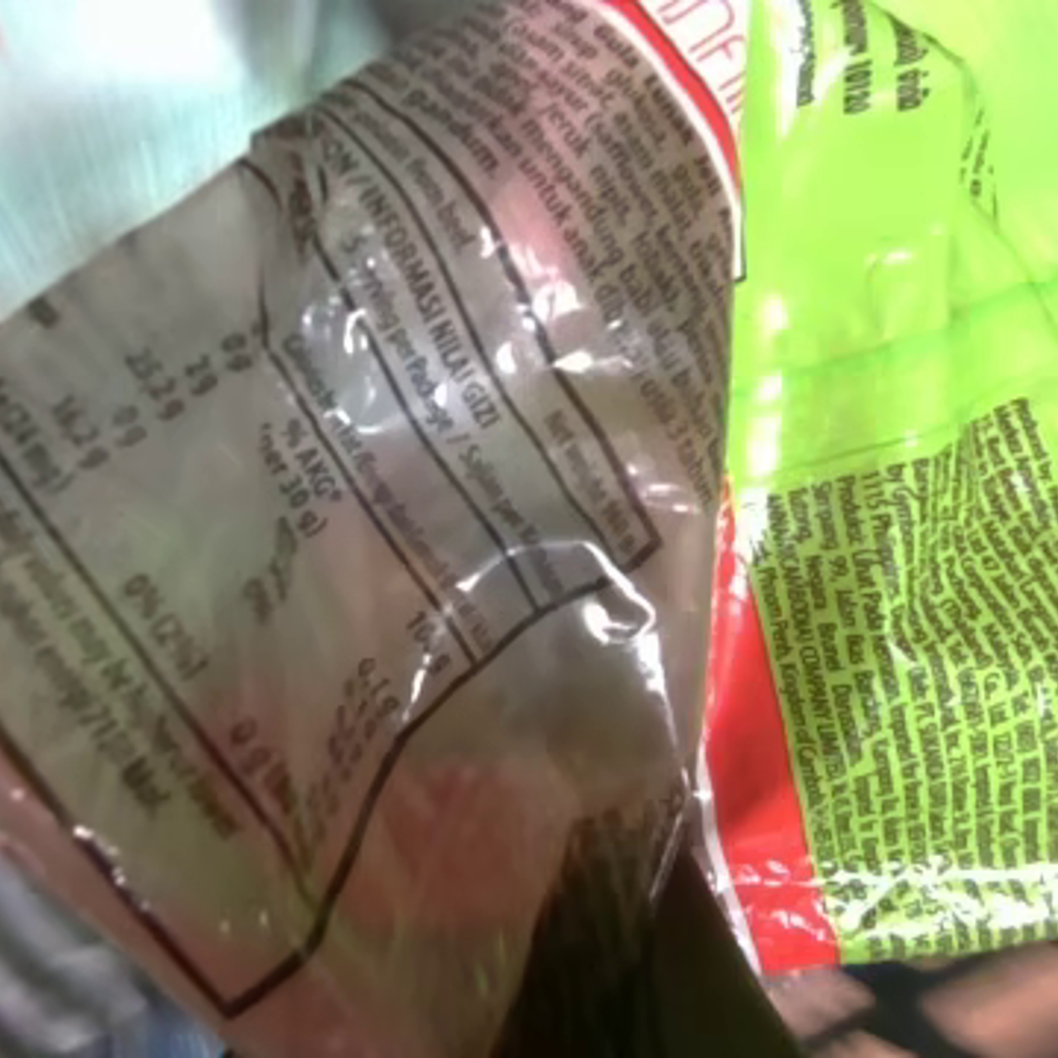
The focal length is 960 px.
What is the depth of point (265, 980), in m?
0.066
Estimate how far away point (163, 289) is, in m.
0.077
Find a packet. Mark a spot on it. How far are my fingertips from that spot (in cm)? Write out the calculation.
Where the fingertips would meet: pixel (494, 870), depth: about 9.5 cm
Packet: pixel (236, 583), depth: about 7.2 cm
Forward = object depth - fingertip depth = 7.2 - 9.5 = -2.3 cm
Right of the fingertips: about -1.9 cm
Down from the fingertips: about -3.0 cm
Total distance = sqrt(forward^2 + right^2 + down^2) = sqrt((-2.3)^2 + (-1.9)^2 + (-3.0)^2) = 4.2 cm
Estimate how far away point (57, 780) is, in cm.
6.4
